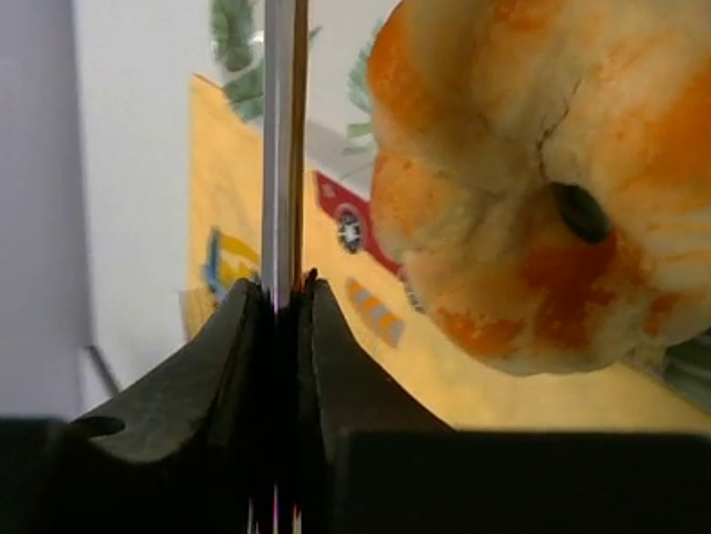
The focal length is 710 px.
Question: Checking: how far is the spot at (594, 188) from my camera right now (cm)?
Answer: 16.0 cm

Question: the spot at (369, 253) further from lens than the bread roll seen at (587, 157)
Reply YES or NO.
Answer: YES

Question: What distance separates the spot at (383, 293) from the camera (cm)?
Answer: 29.8 cm

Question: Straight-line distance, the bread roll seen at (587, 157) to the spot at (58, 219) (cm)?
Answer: 70.6 cm

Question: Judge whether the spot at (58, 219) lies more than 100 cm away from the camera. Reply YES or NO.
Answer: NO

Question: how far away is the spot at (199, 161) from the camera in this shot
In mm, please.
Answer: 441 mm

